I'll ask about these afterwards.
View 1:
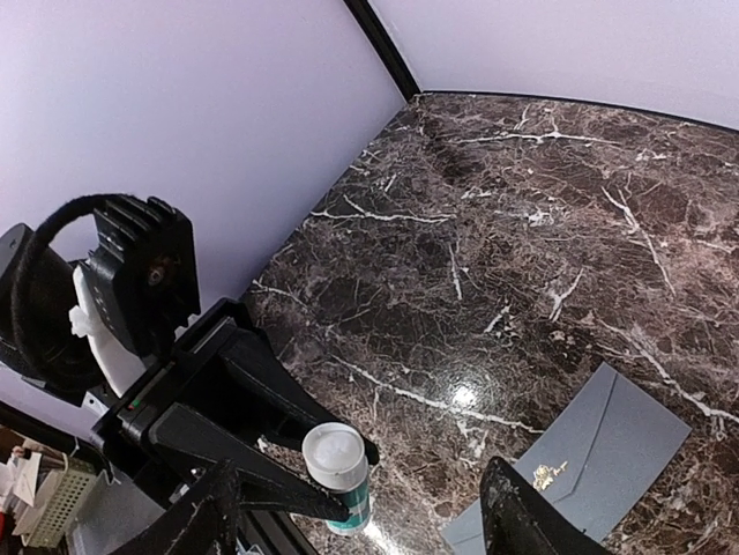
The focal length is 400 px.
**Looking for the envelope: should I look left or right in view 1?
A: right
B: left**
A

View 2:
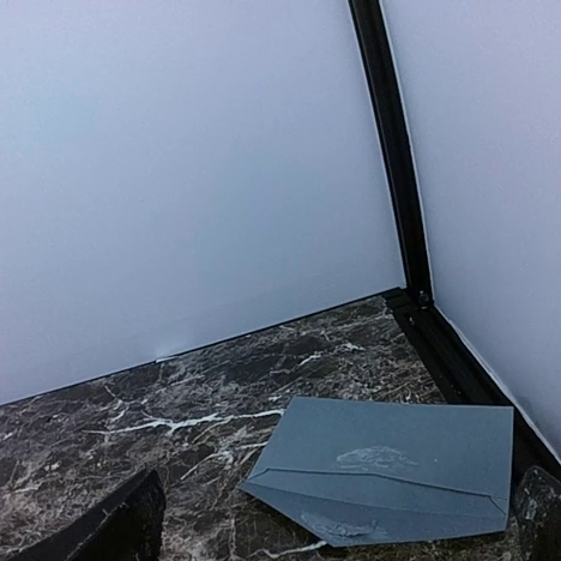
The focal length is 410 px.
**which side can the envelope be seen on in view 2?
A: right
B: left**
A

